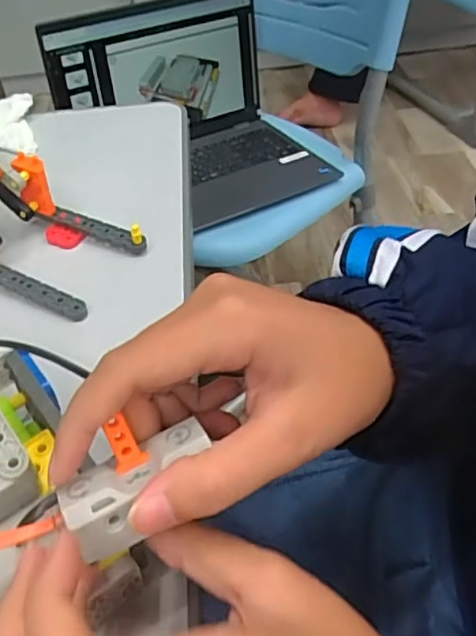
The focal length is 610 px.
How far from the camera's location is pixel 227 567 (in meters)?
0.214

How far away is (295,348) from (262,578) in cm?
7.6

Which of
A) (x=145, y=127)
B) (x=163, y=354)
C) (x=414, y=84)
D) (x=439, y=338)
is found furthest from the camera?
(x=414, y=84)

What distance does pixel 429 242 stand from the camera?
32.4 centimetres

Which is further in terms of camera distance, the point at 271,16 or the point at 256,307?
the point at 271,16

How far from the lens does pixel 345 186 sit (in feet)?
3.048

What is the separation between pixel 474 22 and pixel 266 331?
6.612ft

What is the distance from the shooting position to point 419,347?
0.797 feet

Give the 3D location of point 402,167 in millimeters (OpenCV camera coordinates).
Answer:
(410, -376, 1527)

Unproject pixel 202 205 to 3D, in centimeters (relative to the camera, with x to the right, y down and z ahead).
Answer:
(-4.9, -15.6, 84.1)

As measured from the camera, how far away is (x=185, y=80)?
0.954 m

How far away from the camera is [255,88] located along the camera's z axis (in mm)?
1040

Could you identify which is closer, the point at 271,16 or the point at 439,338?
the point at 439,338

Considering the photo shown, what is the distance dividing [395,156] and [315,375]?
145.0 centimetres

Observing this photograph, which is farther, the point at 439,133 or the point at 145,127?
the point at 439,133

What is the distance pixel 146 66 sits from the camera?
91.0 cm

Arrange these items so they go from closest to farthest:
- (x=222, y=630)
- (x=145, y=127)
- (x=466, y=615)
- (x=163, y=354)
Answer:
1. (x=222, y=630)
2. (x=163, y=354)
3. (x=466, y=615)
4. (x=145, y=127)

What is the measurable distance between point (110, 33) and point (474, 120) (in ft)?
3.549

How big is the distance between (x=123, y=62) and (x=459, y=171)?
36.84 inches

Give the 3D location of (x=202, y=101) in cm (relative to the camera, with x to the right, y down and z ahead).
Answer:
(-5.8, -35.7, 98.7)

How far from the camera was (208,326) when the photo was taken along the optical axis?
203 mm

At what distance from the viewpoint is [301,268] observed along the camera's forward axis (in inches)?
50.82

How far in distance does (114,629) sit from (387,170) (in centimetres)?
143.5
